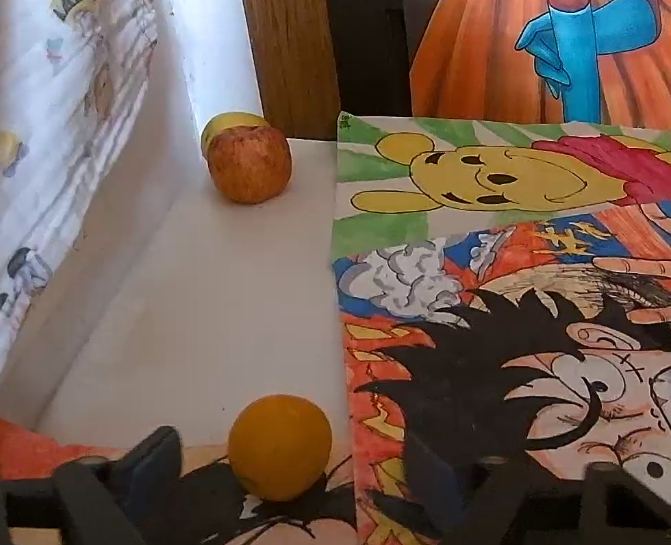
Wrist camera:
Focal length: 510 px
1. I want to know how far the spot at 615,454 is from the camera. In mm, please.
It's roughly 149 mm from the lens.
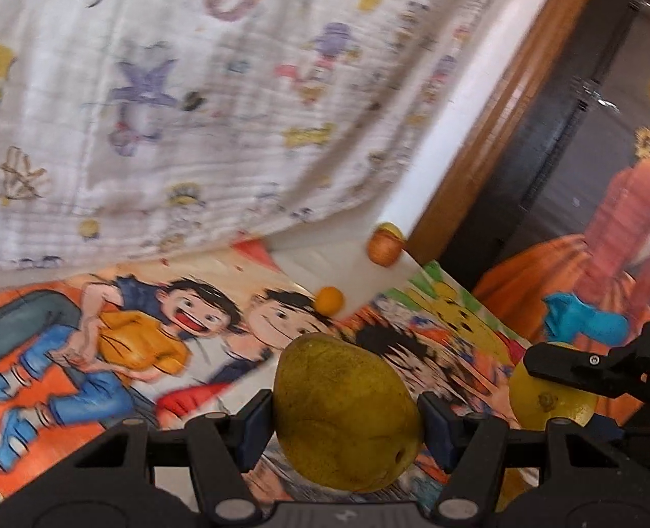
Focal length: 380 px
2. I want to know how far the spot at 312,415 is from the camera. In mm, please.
It's roughly 113 mm from the lens.
